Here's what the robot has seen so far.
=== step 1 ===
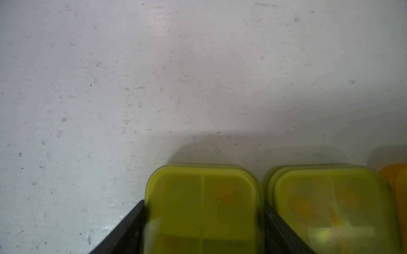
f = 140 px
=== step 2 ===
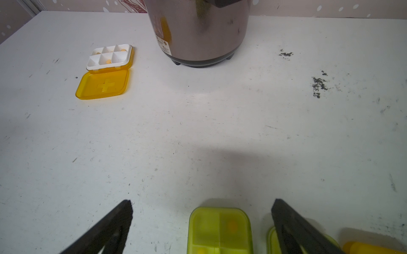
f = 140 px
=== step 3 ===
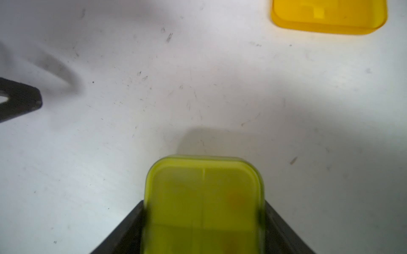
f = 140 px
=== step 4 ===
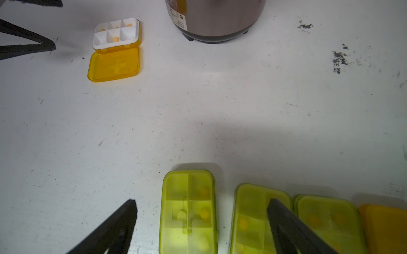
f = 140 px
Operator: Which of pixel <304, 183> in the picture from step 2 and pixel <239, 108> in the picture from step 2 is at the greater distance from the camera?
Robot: Pixel <239, 108> in the picture from step 2.
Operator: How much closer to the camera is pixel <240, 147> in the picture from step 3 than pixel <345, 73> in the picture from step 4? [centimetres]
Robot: 12.2 centimeters.
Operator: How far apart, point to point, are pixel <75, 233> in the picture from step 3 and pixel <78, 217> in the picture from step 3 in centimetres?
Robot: 1.2 centimeters.
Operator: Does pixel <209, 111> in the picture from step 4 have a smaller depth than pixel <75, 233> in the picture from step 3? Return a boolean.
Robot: False
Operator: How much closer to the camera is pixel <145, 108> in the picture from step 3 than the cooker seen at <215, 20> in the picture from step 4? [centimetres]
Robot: 8.7 centimeters.
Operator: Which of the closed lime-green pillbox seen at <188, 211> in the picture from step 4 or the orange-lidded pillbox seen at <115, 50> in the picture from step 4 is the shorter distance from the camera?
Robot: The closed lime-green pillbox.
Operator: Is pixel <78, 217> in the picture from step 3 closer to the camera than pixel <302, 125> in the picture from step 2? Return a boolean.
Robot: True
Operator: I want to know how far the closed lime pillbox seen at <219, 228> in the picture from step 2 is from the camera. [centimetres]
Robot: 16.1 centimeters.
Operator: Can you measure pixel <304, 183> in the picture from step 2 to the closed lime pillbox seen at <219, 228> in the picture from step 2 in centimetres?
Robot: 12.6 centimeters.
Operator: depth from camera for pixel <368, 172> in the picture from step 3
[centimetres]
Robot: 11.8 centimeters.
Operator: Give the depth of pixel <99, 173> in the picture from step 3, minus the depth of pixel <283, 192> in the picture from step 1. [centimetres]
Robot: 3.9 centimeters.
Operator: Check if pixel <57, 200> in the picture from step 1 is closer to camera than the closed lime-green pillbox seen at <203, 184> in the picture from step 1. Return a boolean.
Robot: False
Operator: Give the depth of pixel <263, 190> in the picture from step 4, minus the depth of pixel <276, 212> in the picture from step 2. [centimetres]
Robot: 9.0 centimeters.
